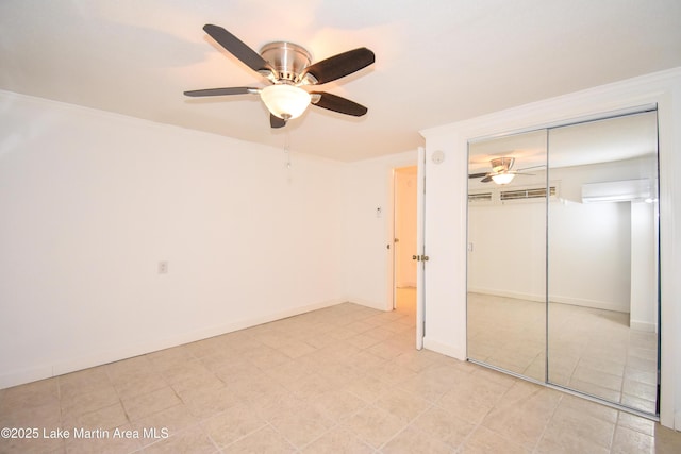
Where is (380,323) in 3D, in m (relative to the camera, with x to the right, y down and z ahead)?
(0.53, 1.28, 3.72)

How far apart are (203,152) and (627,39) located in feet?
11.6

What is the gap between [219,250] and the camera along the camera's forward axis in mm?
3365

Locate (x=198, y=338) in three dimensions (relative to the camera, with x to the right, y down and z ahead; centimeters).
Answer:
(-159, 125, 317)

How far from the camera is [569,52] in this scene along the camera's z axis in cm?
165

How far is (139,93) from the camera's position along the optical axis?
2.20 m

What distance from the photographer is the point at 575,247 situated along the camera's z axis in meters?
2.46

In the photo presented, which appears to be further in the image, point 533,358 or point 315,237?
point 315,237

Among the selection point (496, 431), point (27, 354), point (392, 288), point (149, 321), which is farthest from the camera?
point (392, 288)

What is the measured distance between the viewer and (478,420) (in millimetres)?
1912

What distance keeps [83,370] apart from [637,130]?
16.0 ft

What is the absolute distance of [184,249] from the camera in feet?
10.2

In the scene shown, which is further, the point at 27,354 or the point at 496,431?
the point at 27,354

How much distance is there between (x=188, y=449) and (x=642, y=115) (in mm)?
3704

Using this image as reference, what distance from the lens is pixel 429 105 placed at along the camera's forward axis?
239 cm

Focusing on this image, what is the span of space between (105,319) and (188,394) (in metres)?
1.19

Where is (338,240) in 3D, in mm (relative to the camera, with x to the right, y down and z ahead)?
(-27, 232, 4730)

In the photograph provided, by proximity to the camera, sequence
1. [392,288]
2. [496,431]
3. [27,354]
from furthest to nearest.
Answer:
[392,288], [27,354], [496,431]

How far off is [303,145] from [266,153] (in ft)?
1.73

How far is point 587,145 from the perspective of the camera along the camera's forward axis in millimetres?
2316

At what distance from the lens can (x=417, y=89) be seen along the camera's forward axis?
2107 millimetres

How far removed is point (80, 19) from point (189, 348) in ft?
9.23

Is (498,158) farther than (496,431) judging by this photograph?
Yes
